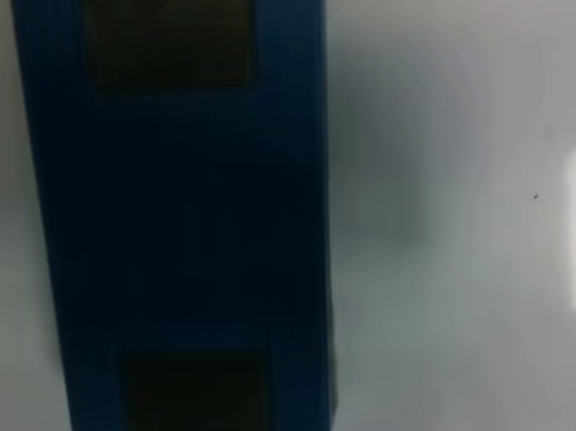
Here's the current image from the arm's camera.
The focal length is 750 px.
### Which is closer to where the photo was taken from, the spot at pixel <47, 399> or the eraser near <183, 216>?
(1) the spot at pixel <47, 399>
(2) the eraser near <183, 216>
2

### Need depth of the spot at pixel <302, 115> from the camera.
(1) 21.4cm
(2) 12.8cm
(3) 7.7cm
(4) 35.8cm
2

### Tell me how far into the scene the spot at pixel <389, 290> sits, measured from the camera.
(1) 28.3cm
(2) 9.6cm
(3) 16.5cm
3

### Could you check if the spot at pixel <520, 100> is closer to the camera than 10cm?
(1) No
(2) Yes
1

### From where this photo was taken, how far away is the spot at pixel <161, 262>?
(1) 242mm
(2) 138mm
2

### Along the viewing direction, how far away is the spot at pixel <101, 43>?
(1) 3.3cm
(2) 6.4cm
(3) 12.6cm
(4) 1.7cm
3

